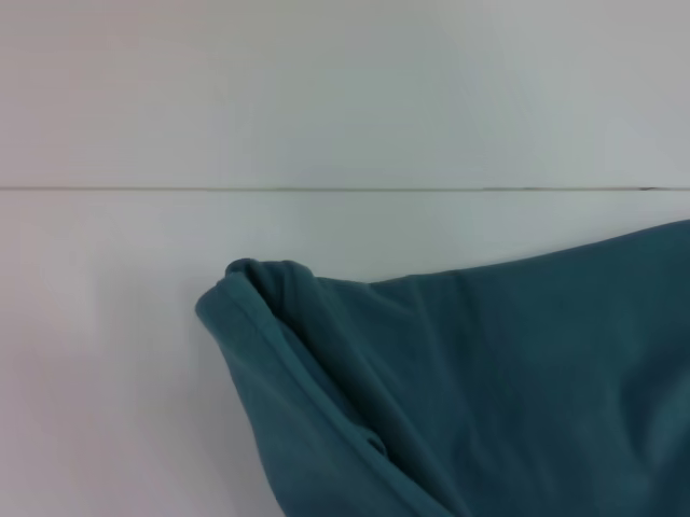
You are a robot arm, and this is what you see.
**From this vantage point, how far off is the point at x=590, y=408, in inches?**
13.6 inches

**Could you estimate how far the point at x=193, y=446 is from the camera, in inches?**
10.7 inches

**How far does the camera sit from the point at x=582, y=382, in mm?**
354 millimetres

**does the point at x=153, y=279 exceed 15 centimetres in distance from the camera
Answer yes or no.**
Yes

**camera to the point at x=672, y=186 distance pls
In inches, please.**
20.1 inches

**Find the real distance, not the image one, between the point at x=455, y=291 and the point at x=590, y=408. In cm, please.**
9.2 centimetres

